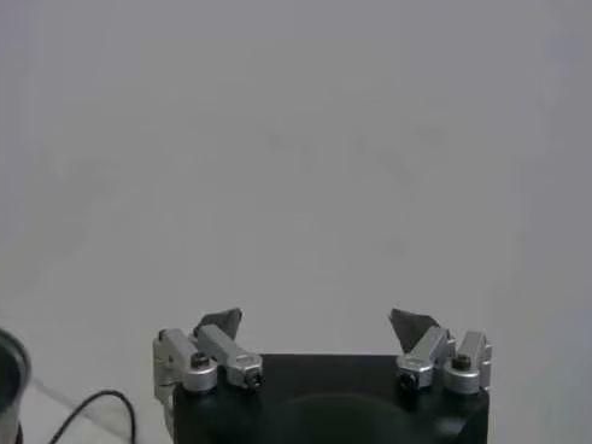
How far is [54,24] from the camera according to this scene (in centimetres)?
61.8

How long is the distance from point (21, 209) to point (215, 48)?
0.47 metres

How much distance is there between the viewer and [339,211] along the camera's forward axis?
43.5 cm

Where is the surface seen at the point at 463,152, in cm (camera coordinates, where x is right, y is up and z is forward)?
(16.1, 6.7, 37.8)

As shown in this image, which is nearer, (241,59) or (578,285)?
(578,285)

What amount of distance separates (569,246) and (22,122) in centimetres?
80.9

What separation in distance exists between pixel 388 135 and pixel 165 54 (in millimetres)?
324

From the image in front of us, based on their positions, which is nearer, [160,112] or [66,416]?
[160,112]

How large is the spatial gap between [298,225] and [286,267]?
5.2 cm

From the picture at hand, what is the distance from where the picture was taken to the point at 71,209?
24.94 inches

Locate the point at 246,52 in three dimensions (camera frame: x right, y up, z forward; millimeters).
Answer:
(-60, 204, 475)

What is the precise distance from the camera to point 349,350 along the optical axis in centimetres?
43.8

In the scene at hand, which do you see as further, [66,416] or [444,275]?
[66,416]

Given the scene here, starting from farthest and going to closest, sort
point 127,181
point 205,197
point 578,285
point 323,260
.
point 127,181 > point 205,197 > point 323,260 > point 578,285

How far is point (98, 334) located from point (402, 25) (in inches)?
23.40

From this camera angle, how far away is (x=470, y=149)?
37.6cm

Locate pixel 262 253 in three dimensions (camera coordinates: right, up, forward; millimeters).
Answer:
(-41, -39, 479)

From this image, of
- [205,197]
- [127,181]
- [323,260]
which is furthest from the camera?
[127,181]

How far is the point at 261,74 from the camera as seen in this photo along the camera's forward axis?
1.538 ft

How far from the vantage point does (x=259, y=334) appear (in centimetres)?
48.6

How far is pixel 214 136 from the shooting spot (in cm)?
50.0

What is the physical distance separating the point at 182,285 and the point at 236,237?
0.374 ft

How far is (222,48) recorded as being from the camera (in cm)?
48.9
